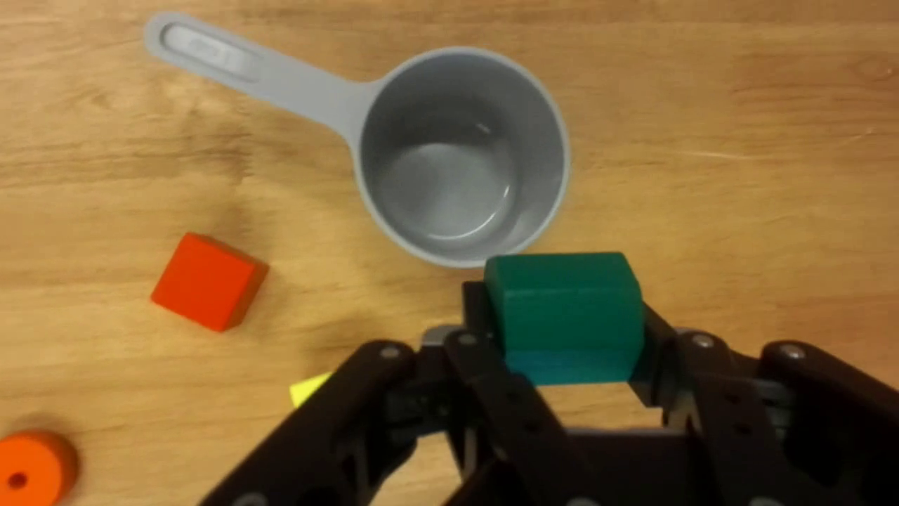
### Which horizontal direction does the grey measuring cup take toward the orange block located at x=207, y=287 in this image, right or left?
left

### Which is it for the grey measuring cup to reach the green block located at x=566, y=299: farther from the camera, or closer to it?
closer

### Centring the orange disc horizontally in the frame: does it need to travel right or left?
right

### For a robot that picked up the green block located at x=566, y=299, which way would it carry it to reach the orange disc, left or right in the frame?
left

### To get to the green block located at x=566, y=299, which way along the depth axis does the orange disc move, closer to the camera or farther from it?
closer

